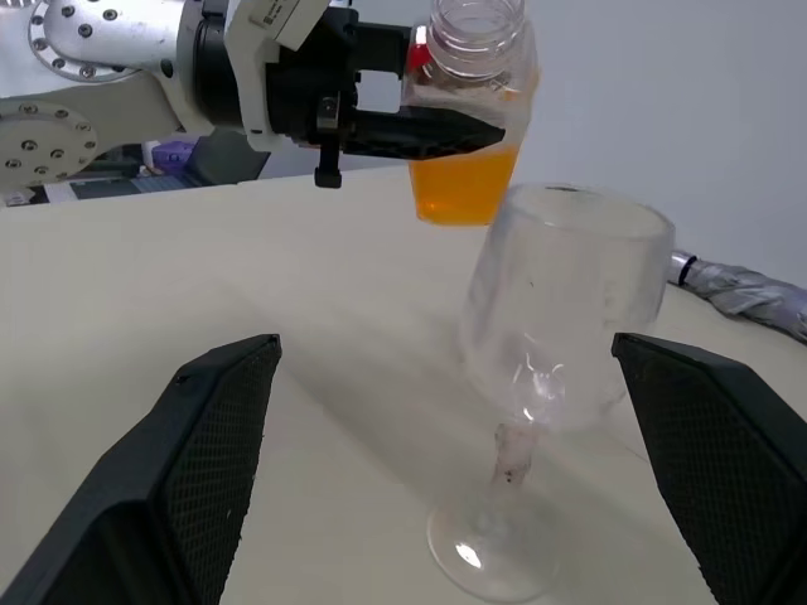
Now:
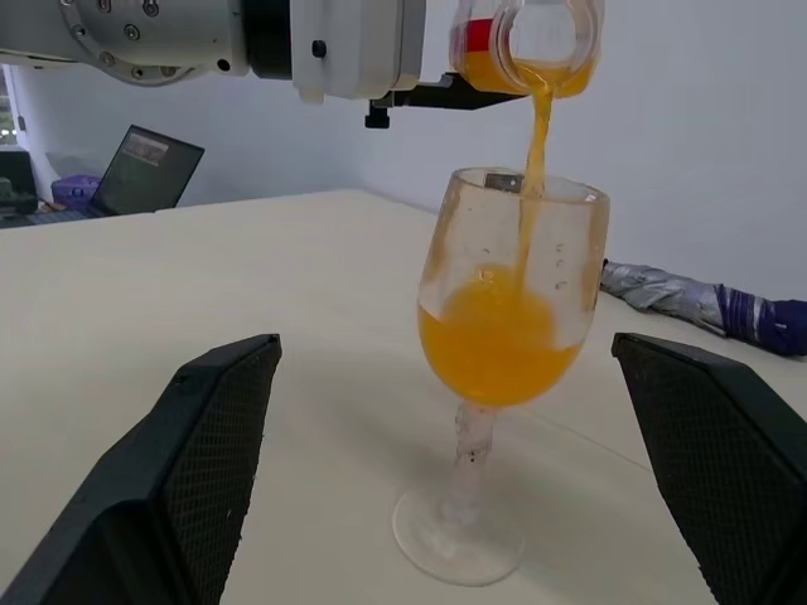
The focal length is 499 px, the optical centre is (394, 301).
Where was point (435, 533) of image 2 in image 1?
[469, 545]
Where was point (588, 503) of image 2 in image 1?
[633, 532]
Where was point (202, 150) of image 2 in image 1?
hidden
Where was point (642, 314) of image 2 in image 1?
[730, 320]
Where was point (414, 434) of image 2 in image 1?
[461, 438]
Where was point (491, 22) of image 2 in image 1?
moved
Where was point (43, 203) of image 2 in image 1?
[144, 167]
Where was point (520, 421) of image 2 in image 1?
[572, 434]
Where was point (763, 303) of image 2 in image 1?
out of view
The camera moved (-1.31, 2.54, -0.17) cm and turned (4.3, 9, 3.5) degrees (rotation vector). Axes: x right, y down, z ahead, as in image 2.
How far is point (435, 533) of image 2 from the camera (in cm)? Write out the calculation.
In image 1: (469, 545)
Lens distortion: small
Corrected for the turn = (469, 545) rotated by (-4.3, -9, -3.5) degrees = (408, 587)
Disparity in y = 587 - 533 = 54 px
Pixels from centre = 587 - 301 = 286 px
Depth = (focal length * move down - pixels from centre * move ahead) / disparity = (499 * 2.54 - 286 * (-0.17)) / 54 = (1267.46 - (-48.62)) / 54 = 1316.08 / 54 = 24.4 cm
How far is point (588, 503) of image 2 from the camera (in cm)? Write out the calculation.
In image 1: (633, 532)
Lens distortion: small
Corrected for the turn = (633, 532) rotated by (-4.3, -9, -3.5) degrees = (563, 550)
Disparity in y = 550 - 503 = 47 px
Pixels from centre = 550 - 301 = 249 px
Depth = (focal length * move down - pixels from centre * move ahead) / disparity = (499 * 2.54 - 249 * (-0.17)) / 47 = (1267.46 - (-42.33)) / 47 = 1309.79 / 47 = 27.9 cm
